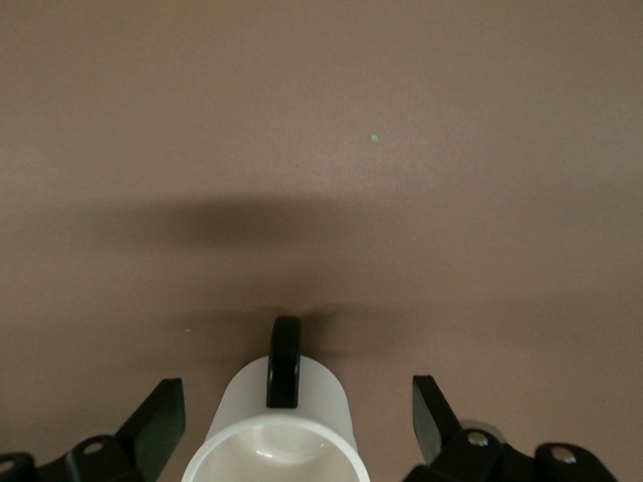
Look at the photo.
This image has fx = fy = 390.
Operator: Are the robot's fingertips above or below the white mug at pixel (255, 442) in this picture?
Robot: Above.
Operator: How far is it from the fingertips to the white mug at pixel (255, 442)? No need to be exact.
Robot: 14 cm.
